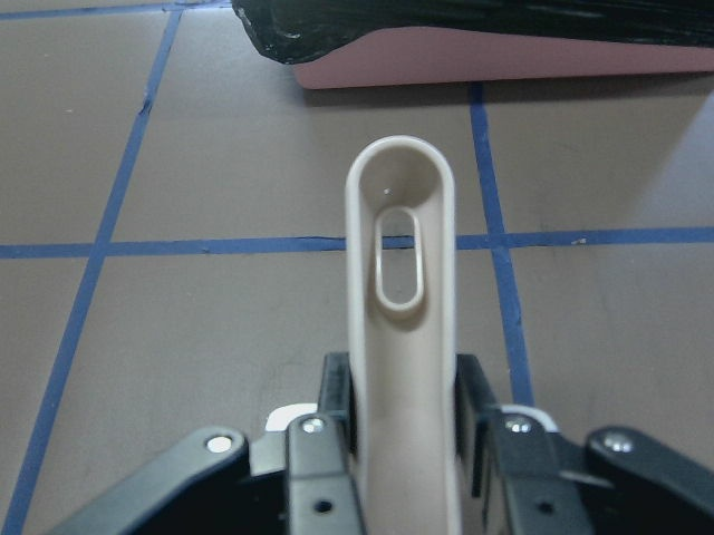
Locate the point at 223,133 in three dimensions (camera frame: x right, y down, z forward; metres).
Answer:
(-0.097, -0.091, 0.357)

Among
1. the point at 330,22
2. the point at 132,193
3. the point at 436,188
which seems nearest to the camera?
the point at 436,188

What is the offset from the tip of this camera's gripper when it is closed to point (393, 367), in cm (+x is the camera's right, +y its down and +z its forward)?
(-0.3, -0.6, 0.7)

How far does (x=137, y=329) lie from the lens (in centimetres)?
28.6

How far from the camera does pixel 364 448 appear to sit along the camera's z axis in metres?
0.14

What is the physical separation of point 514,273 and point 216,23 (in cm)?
31.3

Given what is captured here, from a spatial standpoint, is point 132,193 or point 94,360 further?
point 132,193

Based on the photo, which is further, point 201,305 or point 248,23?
point 248,23

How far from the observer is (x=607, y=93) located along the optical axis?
1.149ft

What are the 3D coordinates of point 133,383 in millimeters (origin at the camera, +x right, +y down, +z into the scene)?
(-120, 61, 270)

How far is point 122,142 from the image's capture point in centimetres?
36.0

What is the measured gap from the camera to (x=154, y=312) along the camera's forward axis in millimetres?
291

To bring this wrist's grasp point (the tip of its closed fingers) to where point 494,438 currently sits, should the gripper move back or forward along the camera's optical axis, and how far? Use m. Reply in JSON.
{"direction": "back", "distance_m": 0.053}

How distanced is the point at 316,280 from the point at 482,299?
0.09m

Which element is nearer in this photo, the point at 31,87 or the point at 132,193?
the point at 132,193

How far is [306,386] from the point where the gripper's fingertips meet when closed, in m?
0.11

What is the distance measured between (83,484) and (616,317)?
0.28m

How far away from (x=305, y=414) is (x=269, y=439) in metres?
0.01

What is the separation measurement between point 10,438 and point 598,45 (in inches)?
15.75

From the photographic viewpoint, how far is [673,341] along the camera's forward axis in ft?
0.86

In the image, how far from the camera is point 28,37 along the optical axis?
1.416 ft

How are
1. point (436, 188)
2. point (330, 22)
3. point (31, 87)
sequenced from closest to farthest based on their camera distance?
point (436, 188) → point (330, 22) → point (31, 87)

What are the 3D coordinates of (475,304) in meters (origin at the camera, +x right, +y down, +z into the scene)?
(0.059, 0.021, 0.279)

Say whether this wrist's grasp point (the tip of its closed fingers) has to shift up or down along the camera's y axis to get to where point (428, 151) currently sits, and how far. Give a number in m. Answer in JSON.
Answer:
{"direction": "up", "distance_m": 0.072}

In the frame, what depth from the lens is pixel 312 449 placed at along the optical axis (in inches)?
3.90

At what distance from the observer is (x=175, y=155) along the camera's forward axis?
0.35 m

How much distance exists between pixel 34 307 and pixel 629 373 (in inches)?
12.74
